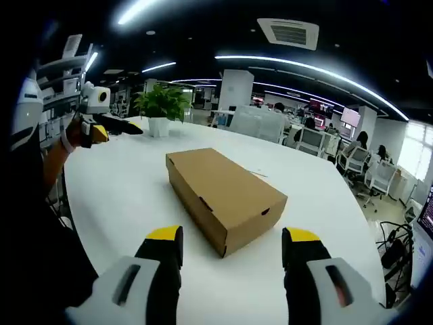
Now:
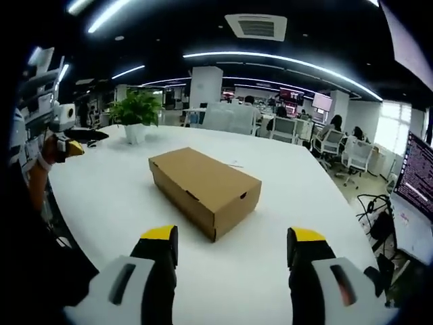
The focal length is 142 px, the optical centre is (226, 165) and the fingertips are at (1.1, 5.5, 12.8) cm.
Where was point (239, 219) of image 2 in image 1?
[254, 236]
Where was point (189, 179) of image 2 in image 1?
[205, 184]
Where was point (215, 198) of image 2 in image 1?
[233, 211]
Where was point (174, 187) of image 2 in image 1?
[187, 190]
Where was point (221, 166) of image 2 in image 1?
[244, 173]
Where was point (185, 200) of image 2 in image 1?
[198, 206]
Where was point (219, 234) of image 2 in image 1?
[230, 251]
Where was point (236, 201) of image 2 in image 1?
[256, 218]
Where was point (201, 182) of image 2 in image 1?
[219, 189]
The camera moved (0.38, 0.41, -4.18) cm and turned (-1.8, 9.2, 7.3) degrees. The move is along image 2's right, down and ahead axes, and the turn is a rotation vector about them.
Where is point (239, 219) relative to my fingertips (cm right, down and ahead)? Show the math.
In image 1: (254, 236)
Lens distortion: small
With the camera's turn undone = (254, 236) rotated by (1.8, -9.2, -7.3) degrees = (239, 226)
Disparity in y = 226 - 219 = 7 px, too small to triangulate
Estimated depth ≈ 30.4 cm
Right of the camera ≈ 2.8 cm
Down from the camera ≈ 12.1 cm
From the fingertips = (right, down, depth) - fingertips = (2.8, 12.1, 30.4) - (1.1, 5.5, 12.8) = (1.7, 6.6, 17.6) cm
If I closed now, would that point be between the fingertips? no
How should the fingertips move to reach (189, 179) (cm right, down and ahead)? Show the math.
In image 1: (205, 184)
Lens distortion: small
With the camera's turn undone = (205, 184) rotated by (1.8, -9.2, -7.3) degrees = (184, 184)
Disparity in x = 184 - 189 = -5 px, too small to triangulate
Estimated depth ≈ 30.5 cm
Right of the camera ≈ -8.3 cm
Down from the camera ≈ 3.2 cm
From the fingertips = (right, down, depth) - fingertips = (-8.3, 3.2, 30.5) - (1.1, 5.5, 12.8) = (-9.4, -2.3, 17.7) cm
If I closed now, would that point be between the fingertips? no
